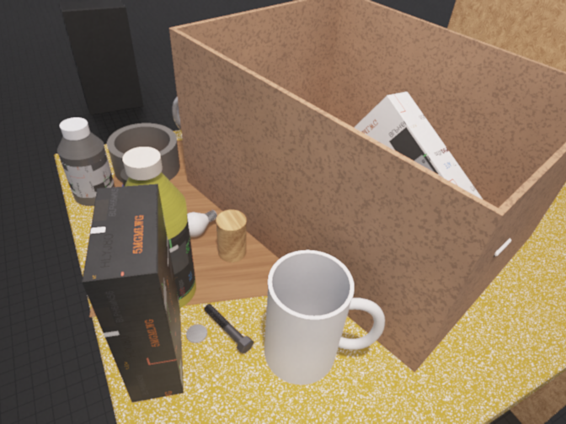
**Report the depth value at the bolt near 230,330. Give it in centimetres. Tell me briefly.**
About 44.0 centimeters.

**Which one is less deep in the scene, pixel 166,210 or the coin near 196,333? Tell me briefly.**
Looks like pixel 166,210.

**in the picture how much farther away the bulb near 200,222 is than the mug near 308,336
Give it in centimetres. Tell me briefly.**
About 17.8 centimeters further away.

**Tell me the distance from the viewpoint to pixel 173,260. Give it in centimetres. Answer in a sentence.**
The camera is 41.9 centimeters from pixel 173,260.

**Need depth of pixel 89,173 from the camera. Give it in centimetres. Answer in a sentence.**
Its depth is about 54.8 centimeters.

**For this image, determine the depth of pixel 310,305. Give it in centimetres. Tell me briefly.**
Around 44.3 centimeters.

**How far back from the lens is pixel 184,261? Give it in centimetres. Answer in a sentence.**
It's about 43.4 centimeters away.

